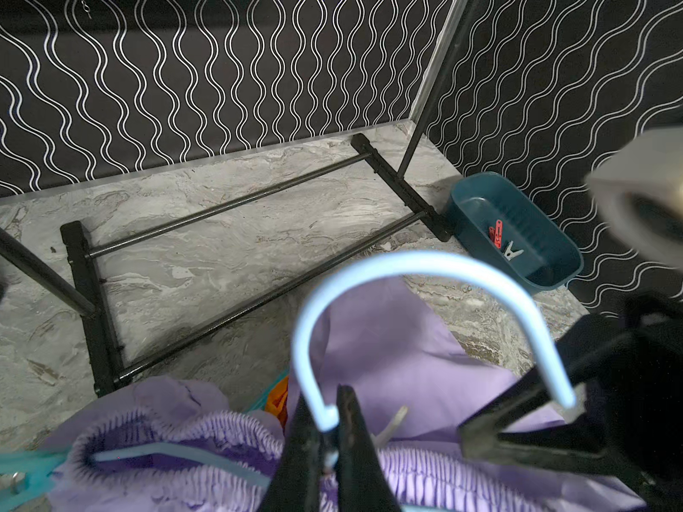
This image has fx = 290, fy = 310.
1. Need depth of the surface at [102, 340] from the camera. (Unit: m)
0.356 meters.
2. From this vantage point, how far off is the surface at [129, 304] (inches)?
16.0 inches.
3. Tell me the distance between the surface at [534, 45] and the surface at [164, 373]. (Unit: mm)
811 millimeters.
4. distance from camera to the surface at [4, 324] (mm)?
362 millimeters.
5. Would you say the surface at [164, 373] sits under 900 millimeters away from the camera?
Yes.
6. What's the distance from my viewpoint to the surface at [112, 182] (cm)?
50.2 centimeters.
